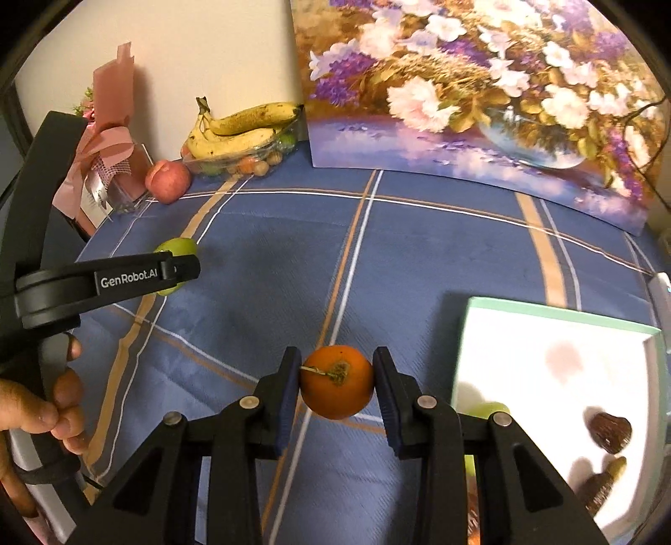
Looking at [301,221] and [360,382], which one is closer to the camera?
[360,382]

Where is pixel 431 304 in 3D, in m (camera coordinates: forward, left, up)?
(0.204, -0.081, -0.013)

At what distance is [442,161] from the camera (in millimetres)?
282

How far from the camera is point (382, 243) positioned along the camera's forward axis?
24.5 centimetres

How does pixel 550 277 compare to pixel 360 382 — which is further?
pixel 550 277

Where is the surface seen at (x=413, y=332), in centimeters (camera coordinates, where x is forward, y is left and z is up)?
(19.4, -6.2, -3.5)

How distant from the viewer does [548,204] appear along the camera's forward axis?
0.249 metres

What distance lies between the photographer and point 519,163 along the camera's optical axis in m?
0.239

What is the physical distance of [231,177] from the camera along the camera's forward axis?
1.221 ft

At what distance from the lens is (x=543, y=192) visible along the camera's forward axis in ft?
0.813

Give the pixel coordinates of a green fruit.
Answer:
(178,247)

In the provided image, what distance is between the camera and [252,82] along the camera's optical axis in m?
0.317

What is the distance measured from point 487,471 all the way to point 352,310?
0.168 meters

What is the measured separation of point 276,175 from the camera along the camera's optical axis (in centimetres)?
35.0

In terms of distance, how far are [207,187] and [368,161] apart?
26.7 centimetres

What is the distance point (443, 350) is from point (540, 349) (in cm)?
9.4

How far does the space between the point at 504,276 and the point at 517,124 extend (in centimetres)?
20.1

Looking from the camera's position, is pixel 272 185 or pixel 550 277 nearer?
pixel 550 277
